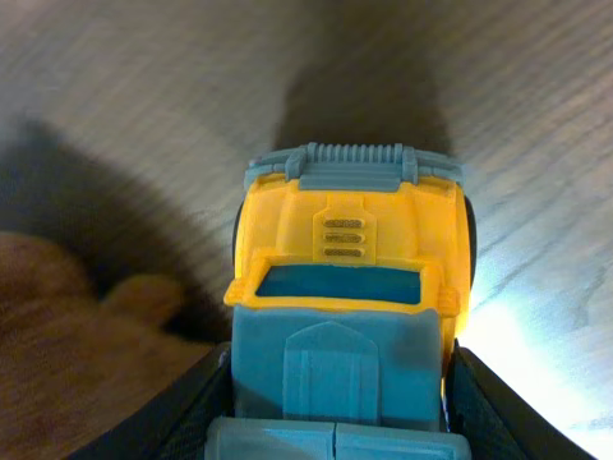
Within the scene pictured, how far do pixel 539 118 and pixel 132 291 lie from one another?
14.5 centimetres

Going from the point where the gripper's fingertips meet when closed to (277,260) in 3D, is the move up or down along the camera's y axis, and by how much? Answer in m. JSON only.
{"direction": "up", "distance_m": 0.028}

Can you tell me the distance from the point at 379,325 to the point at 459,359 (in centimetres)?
2.4

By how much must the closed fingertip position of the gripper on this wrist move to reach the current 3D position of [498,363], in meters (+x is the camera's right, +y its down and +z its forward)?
(0.063, 0.015, 0.052)

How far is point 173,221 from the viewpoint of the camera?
0.501 ft

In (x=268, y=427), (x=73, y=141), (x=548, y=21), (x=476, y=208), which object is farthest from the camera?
(x=73, y=141)

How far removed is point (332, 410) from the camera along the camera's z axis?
77mm

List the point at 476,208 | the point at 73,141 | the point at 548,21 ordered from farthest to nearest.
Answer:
the point at 73,141
the point at 476,208
the point at 548,21

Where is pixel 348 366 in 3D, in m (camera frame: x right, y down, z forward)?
(0.008, 0.025, 0.077)

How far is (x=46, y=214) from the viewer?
16.3cm

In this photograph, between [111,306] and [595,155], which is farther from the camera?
[111,306]

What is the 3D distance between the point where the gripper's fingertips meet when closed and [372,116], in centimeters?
7.6

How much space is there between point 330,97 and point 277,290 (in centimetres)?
6.7

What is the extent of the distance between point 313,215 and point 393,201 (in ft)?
0.057

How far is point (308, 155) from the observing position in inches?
3.95

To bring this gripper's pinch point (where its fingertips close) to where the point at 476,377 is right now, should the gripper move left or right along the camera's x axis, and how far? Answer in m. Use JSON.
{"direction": "right", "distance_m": 0.025}

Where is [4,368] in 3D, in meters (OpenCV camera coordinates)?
(-0.083, 0.038, 0.120)

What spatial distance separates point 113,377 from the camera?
0.129 m

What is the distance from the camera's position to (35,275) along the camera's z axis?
0.460 feet

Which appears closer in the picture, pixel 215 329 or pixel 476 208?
pixel 476 208

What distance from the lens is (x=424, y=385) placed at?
75mm

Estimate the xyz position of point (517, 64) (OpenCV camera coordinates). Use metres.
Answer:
(0.059, -0.046, 0.110)

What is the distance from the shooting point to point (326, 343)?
78 mm

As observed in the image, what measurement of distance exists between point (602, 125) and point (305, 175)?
0.290ft

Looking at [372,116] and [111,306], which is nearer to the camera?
[372,116]

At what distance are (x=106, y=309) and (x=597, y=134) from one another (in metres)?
0.163

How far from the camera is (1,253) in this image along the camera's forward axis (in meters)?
0.138
